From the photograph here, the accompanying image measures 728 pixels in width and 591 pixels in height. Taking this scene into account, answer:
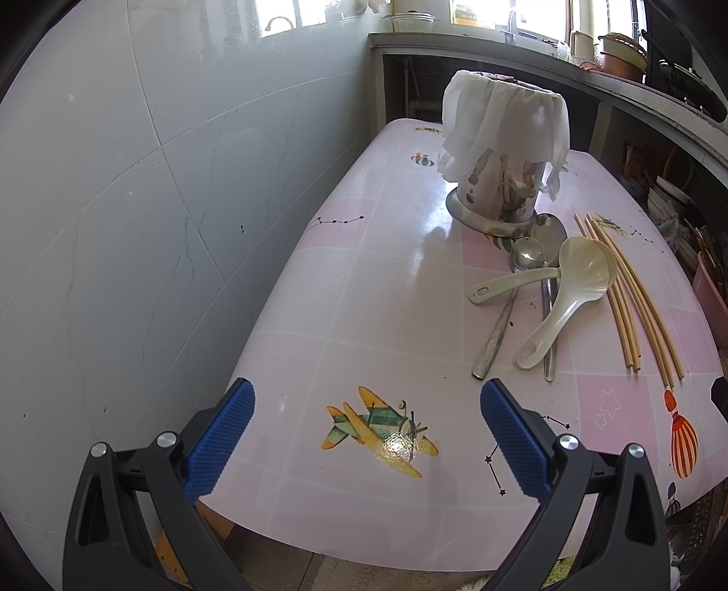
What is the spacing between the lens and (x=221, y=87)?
328mm

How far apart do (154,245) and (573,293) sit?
516mm

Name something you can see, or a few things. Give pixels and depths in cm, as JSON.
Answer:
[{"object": "tiled wall", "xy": [137, 205], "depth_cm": 27.2}, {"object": "utensil holder", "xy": [503, 182], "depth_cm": 23.2}, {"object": "pink table", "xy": [364, 318], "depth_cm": 21.3}]

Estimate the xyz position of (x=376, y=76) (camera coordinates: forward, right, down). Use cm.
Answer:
(95.4, 5.6, -104.4)

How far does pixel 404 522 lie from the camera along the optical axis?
12.2 cm

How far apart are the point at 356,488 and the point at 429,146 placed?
0.523 metres

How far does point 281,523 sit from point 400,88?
175.7cm

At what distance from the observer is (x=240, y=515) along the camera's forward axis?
12.2 centimetres

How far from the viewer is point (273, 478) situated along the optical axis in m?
0.140

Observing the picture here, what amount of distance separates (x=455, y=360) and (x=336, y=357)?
0.083 metres

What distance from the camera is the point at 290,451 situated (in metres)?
0.151

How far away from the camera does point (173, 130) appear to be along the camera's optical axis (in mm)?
282

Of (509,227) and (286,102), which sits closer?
(509,227)

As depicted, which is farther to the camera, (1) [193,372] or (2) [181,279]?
(1) [193,372]

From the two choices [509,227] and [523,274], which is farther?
[509,227]

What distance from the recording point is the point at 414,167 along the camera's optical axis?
1.265 ft

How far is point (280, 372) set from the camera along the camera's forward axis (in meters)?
0.187

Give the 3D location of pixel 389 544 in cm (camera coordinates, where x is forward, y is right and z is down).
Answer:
(11.3, 1.4, 13.2)
